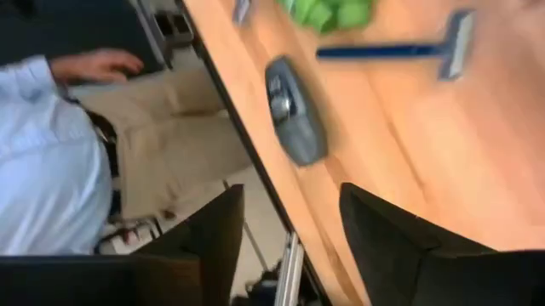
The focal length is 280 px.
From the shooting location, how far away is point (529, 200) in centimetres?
17.3

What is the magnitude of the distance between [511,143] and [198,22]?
0.364m

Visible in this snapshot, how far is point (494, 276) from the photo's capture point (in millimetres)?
42

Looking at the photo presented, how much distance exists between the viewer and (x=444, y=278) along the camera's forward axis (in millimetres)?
53

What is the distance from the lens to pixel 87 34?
5.230ft

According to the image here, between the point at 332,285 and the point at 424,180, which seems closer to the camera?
the point at 424,180

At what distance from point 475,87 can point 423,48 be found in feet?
0.133

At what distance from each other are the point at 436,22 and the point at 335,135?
122mm

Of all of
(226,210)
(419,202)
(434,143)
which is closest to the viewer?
(226,210)

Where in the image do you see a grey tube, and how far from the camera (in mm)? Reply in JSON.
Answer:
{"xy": [294, 120], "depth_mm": 253}

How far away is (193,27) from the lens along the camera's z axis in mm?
381

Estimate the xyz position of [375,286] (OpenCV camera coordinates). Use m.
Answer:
(0.030, 0.039, 0.080)

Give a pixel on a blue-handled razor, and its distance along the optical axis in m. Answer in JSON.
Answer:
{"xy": [400, 51], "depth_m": 0.194}

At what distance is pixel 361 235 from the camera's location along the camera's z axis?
8.7cm

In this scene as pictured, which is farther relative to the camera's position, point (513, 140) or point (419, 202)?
point (419, 202)

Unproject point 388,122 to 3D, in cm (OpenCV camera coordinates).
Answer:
(9.6, -2.4, 22.5)

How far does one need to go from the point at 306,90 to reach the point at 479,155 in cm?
14.4

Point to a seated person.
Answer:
(60,171)

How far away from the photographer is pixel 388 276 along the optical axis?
0.072m

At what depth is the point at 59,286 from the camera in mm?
35
